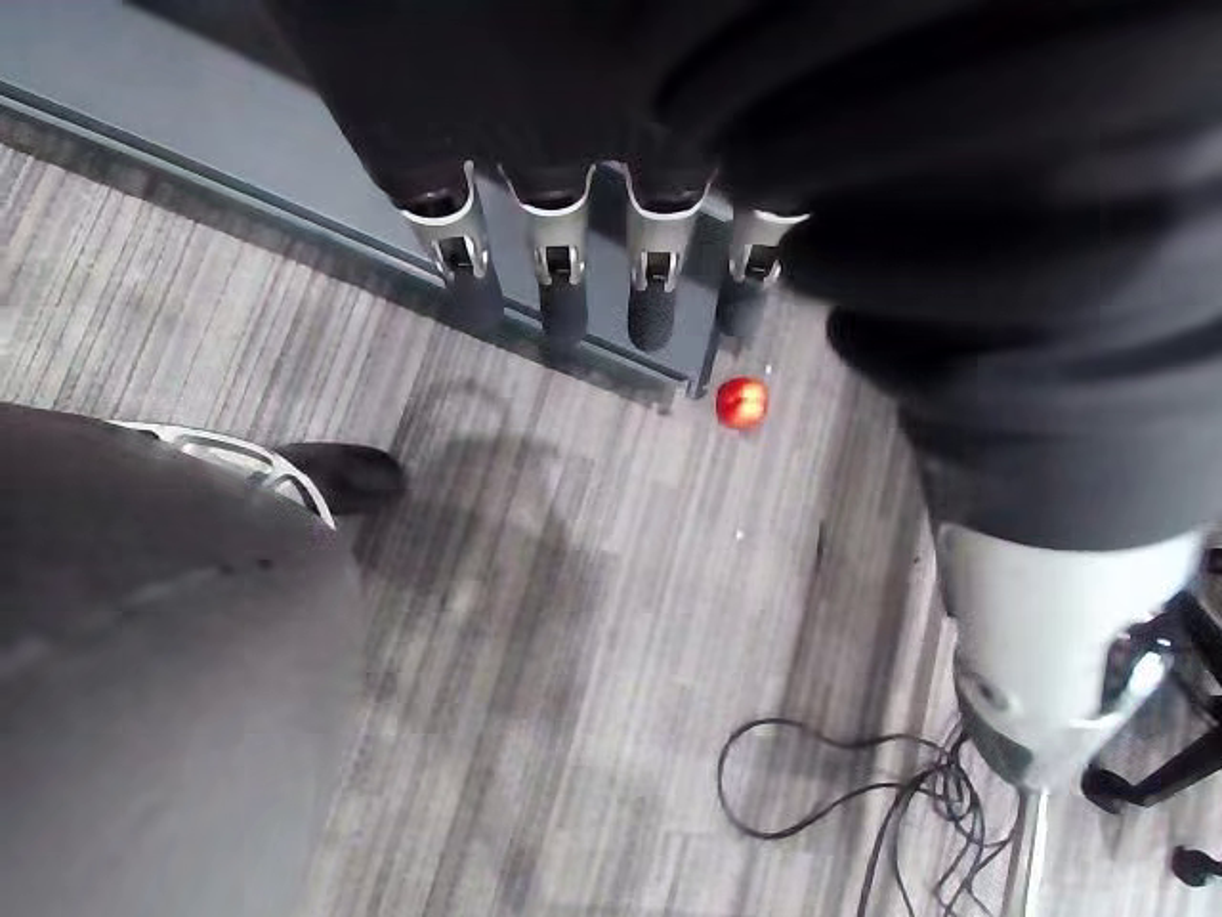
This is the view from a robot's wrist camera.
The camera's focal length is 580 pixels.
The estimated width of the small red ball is two inches.
